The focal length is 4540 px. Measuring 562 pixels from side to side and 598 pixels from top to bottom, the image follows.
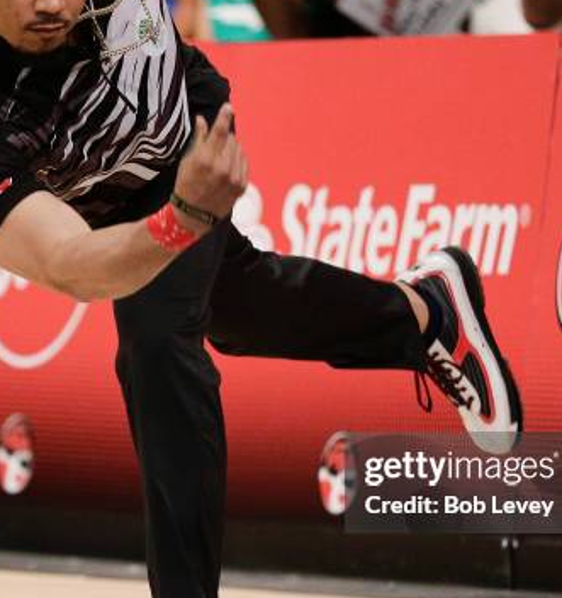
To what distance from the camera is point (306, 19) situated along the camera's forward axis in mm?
18690

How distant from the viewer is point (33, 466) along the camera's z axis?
17.5 metres

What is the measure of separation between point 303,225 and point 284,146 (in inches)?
15.4

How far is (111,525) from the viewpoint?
17.2 m

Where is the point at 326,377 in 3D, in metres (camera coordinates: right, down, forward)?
(0.16, 0.28, 16.11)

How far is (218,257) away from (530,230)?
4718mm

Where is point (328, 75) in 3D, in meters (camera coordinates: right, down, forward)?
(0.17, -0.81, 16.52)

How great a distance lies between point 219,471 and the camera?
35.1ft

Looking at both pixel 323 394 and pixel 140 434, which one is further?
pixel 323 394

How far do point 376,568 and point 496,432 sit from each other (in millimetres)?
1728

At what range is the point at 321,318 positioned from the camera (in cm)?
1213

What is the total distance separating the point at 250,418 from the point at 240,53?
1475 millimetres

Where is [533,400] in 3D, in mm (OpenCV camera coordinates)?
(842, 336, 15101)

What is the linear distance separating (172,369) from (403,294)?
2654 millimetres

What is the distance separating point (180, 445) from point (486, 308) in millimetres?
5035

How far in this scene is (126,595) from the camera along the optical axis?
623 inches

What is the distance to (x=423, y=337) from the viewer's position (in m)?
13.2

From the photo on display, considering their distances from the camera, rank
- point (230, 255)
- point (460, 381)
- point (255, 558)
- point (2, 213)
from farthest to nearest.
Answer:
point (255, 558) → point (460, 381) → point (230, 255) → point (2, 213)

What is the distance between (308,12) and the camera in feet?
61.3

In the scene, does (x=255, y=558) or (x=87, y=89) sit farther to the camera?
(x=255, y=558)

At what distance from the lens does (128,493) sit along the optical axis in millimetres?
17014

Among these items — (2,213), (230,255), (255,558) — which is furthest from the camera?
(255,558)
